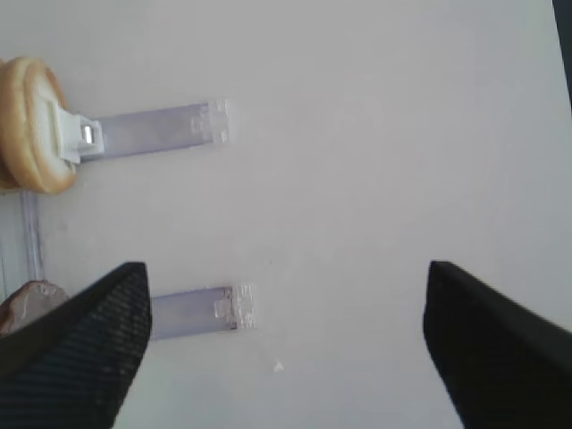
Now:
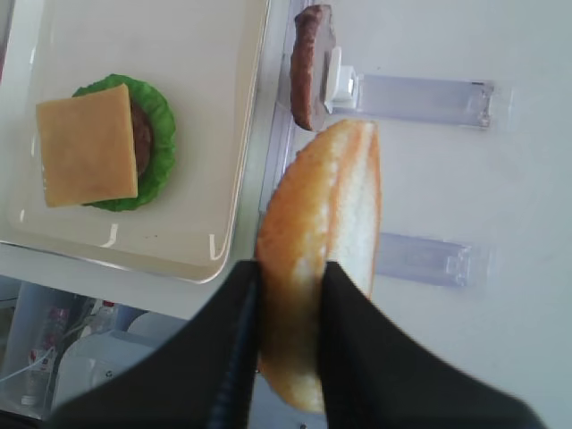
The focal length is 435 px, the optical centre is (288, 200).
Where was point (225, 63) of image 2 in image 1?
out of view
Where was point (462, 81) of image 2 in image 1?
[204, 288]
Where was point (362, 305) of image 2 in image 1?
on the gripper
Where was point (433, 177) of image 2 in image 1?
[204, 385]
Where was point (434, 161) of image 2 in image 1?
[201, 369]
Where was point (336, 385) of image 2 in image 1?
on the gripper
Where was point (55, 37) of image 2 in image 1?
out of view
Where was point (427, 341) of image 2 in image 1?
out of view
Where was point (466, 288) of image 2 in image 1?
out of view
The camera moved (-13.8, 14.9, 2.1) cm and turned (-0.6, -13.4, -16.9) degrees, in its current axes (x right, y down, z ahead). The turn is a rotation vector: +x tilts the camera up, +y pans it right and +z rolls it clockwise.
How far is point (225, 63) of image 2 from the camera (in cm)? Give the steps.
In image 1: out of view, so can't triangulate
Depth by eye ≈ 38.9 cm
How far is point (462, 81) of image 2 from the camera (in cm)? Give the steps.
In image 1: (204, 288)
Lens distortion: small
With the camera's turn undone = (204, 288) rotated by (0.6, 13.4, 16.9) degrees = (285, 269)
Shift in y = 269 - 81 = 188 px
Pixels from centre = 269 - 200 = 69 px
Depth = (focal length * move down - pixels from centre * move ahead) / shift = (435 * 14.9 - 69 * 2.1) / 188 = (6481.5 - 144.9) / 188 = 6336.6 / 188 = 33.7 cm
